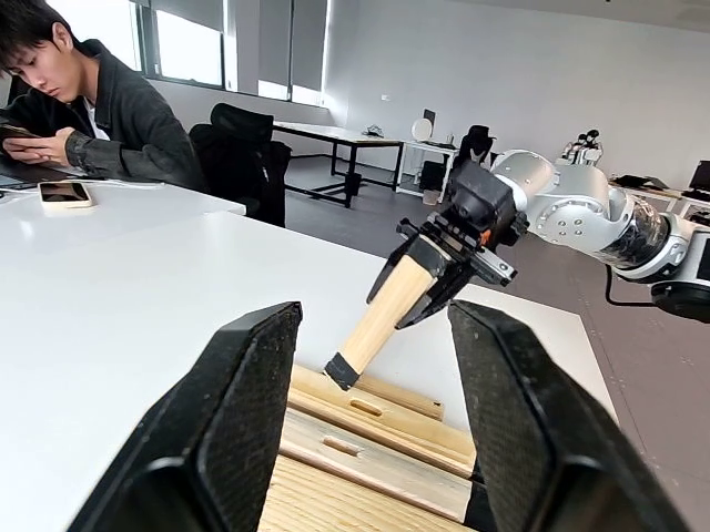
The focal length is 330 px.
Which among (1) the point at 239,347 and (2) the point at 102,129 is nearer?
(1) the point at 239,347

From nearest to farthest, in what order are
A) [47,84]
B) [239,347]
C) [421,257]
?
[239,347] < [421,257] < [47,84]

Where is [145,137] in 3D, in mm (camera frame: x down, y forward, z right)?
(-387, 871, -567)

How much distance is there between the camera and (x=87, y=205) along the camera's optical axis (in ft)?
2.383

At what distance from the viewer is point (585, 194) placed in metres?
0.268

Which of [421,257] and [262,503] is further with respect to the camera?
[421,257]

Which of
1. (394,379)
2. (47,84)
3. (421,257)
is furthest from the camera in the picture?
(47,84)

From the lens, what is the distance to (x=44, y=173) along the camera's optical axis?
836mm

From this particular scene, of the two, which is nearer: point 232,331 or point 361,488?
point 232,331

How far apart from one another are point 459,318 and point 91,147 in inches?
43.07

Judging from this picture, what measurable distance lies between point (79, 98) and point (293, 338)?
1168 millimetres

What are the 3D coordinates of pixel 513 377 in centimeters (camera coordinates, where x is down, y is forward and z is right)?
(1.7, 6.2, 2.7)

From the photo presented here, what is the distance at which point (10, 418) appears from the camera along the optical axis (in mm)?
275

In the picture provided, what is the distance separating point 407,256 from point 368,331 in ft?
0.210

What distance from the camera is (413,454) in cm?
28.2

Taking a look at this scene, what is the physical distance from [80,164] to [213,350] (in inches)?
43.13

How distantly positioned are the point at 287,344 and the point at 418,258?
15.7cm

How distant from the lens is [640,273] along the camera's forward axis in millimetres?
311

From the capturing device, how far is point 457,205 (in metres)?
0.227

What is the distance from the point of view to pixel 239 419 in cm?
6.1

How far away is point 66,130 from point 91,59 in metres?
0.188

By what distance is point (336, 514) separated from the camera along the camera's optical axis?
8.95 inches

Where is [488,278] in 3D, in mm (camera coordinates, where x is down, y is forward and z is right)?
(-6, 250, 92)
